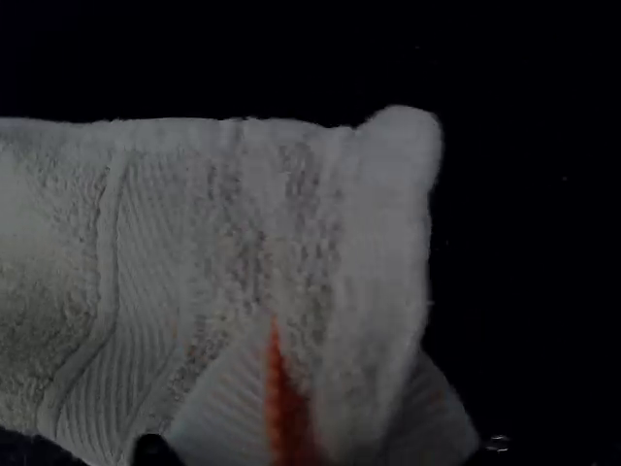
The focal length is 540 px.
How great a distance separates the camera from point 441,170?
116 millimetres
